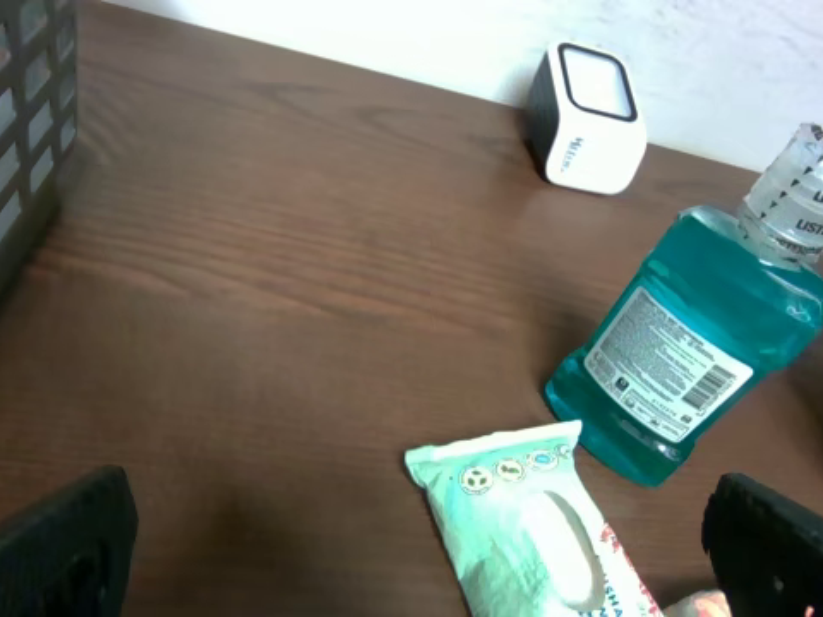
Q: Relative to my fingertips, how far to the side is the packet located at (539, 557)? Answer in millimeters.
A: 39 to the right
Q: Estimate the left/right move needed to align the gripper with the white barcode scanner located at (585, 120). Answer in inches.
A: 4.9 to the right
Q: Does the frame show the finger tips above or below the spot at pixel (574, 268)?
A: below
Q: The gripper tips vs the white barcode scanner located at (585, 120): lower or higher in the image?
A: lower
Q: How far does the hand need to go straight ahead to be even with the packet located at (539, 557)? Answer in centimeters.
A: 7.4
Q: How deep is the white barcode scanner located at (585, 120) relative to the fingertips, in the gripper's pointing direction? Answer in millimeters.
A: 408
